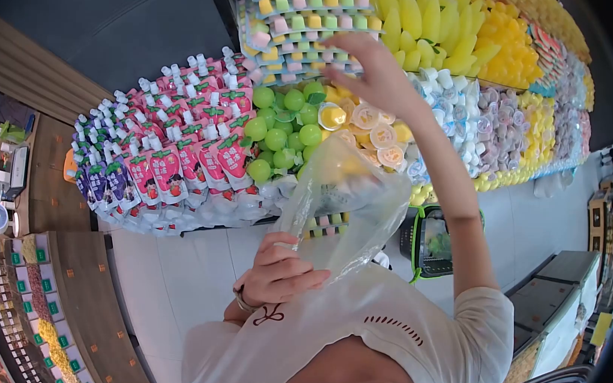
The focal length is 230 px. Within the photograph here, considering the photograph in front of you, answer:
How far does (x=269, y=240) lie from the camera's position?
253mm

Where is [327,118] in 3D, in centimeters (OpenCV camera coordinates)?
(4.5, -14.8, 45.0)

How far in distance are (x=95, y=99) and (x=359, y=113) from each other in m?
0.625

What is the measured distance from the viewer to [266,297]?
233mm

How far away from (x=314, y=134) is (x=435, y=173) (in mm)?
244

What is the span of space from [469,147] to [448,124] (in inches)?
4.78

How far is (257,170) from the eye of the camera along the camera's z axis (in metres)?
0.444

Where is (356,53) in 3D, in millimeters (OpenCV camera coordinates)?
(58, -152, 217)

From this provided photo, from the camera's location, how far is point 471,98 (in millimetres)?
440

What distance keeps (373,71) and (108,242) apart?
7.013ft

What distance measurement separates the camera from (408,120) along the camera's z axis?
0.239m

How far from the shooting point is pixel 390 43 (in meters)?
0.382

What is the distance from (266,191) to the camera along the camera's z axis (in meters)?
0.461

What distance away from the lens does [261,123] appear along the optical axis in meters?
0.426

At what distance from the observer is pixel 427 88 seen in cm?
40.4

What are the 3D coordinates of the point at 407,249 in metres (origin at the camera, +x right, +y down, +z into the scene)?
(0.591, 0.332, 1.214)

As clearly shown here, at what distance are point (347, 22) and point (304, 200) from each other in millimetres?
346

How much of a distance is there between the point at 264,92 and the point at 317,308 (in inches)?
15.40
